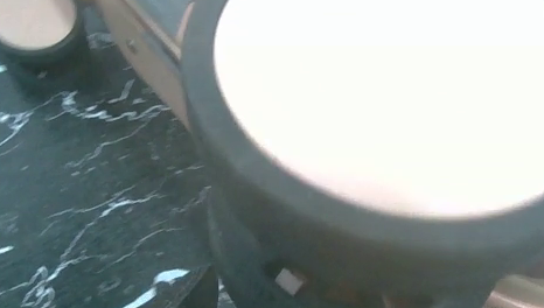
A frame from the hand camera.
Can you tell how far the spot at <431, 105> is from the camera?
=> about 60 mm
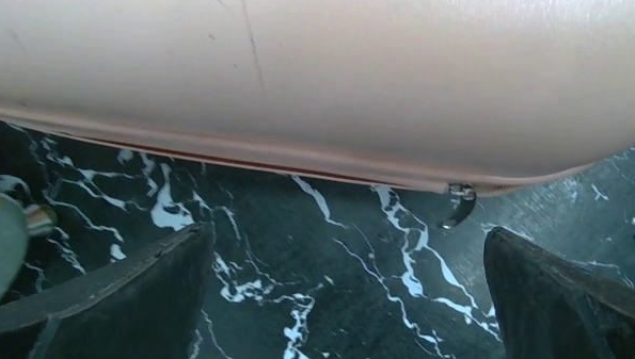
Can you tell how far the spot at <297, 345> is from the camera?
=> about 354 mm
